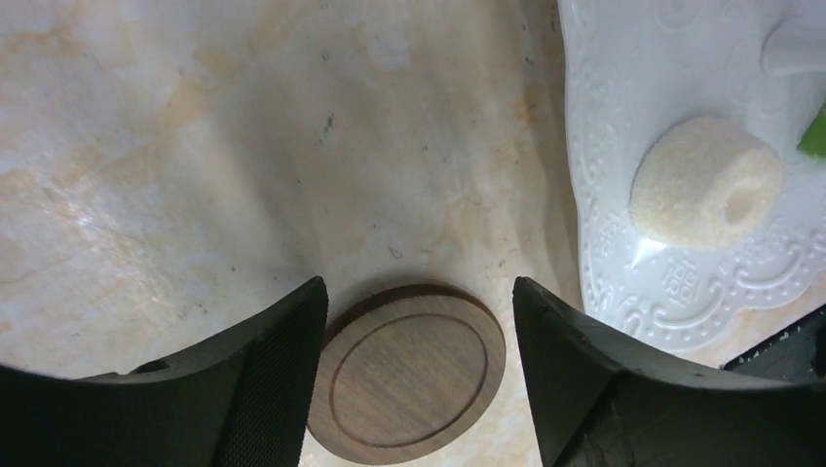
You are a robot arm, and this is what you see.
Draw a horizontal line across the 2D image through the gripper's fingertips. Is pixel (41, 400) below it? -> Yes.
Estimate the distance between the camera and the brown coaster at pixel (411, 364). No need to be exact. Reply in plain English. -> Its depth is about 17 cm.
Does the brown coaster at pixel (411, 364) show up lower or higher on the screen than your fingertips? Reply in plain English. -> In the image, the brown coaster at pixel (411, 364) appears lower than the fingertips.
